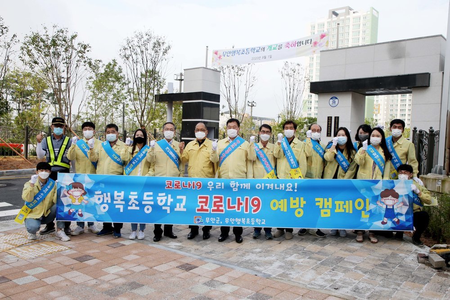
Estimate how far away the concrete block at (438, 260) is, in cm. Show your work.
Endpoints: (428, 253), (445, 267)
True span: about 26.6 cm
Span in pixels = sqrt((445 - 428)^2 + (267 - 253)^2) = 22 px
Focal length: about 360 px
Distance from the camera = focal length * true span / span in pixels = 360 * 26.6 / 22 = 435.3 cm
